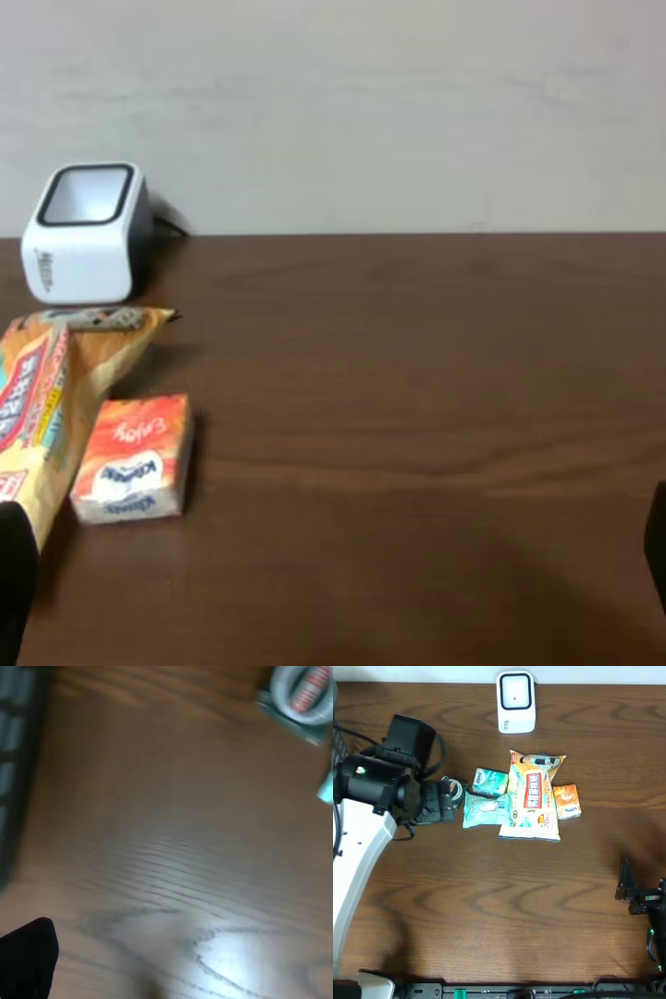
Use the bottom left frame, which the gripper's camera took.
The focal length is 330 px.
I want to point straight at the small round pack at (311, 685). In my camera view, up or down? Up
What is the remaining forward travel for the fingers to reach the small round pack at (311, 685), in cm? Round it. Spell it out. Twenty-one centimetres
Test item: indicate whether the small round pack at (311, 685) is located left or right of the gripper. Right
